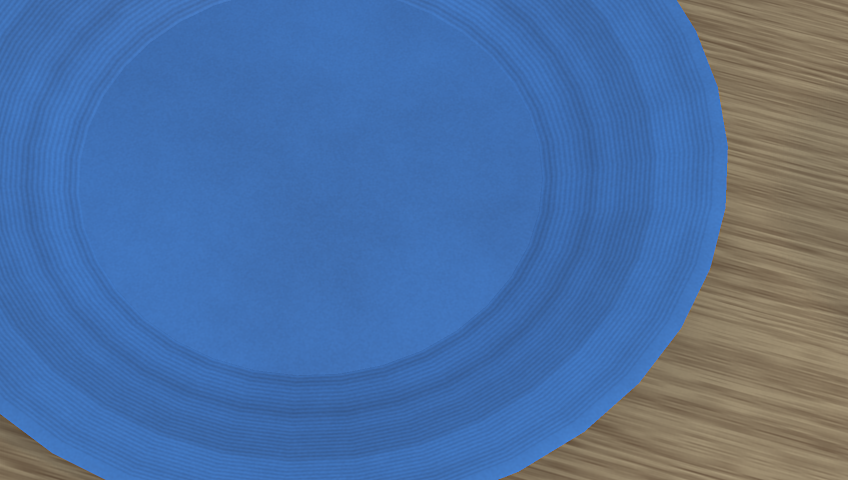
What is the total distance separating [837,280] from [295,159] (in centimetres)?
13.4

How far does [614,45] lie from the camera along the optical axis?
45.6 centimetres

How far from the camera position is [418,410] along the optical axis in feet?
1.335

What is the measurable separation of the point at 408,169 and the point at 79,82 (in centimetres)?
8.5

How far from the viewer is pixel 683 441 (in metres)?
0.417

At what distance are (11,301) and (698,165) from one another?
162 millimetres

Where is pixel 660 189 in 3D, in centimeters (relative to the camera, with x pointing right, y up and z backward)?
(5.6, 1.2, -43.3)

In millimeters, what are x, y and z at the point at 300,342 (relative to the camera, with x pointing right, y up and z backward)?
(-28, -24, -422)

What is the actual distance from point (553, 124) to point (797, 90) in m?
0.066

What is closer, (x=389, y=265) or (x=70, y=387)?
(x=70, y=387)

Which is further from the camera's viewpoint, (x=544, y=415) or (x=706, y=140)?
(x=706, y=140)

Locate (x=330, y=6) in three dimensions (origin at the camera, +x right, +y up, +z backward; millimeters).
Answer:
(-24, 60, -473)

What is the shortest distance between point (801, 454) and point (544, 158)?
95 millimetres

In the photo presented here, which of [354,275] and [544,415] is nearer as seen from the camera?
[544,415]

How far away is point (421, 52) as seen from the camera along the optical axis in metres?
0.466

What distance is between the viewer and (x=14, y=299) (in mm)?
415

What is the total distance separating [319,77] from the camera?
1.513ft

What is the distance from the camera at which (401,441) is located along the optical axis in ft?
1.310

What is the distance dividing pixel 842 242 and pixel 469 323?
9.5cm

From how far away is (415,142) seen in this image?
0.452 metres

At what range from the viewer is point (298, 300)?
42.8 cm
